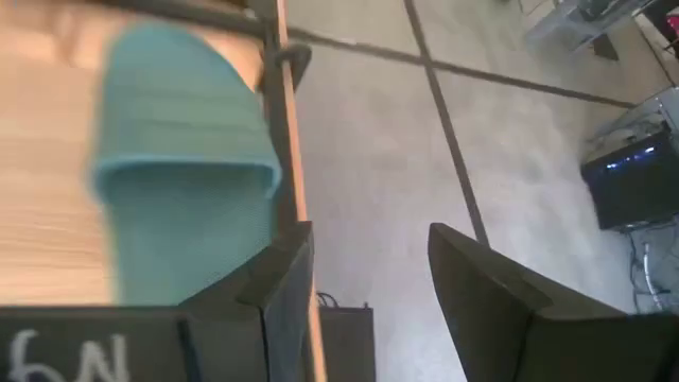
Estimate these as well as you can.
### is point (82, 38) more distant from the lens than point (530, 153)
no

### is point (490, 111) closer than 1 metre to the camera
no

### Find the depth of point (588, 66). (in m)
3.28 metres or so.

